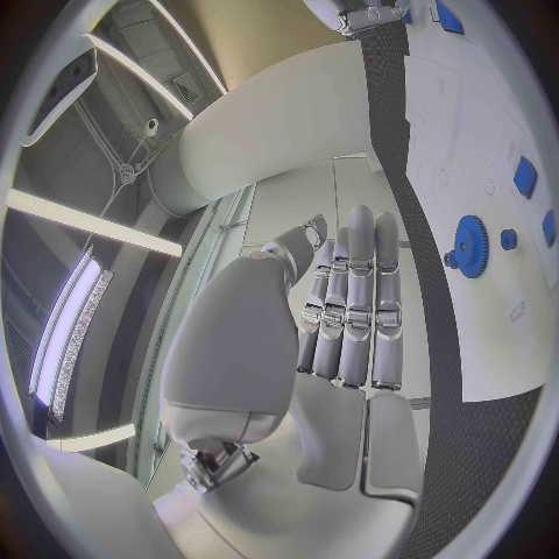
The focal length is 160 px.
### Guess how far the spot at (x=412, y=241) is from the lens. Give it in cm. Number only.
30.4

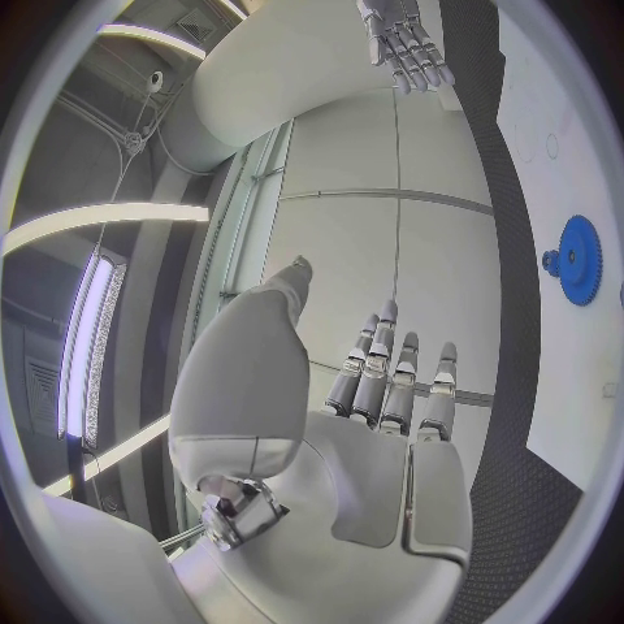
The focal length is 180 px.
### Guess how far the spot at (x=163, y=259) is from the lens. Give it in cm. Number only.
112.6

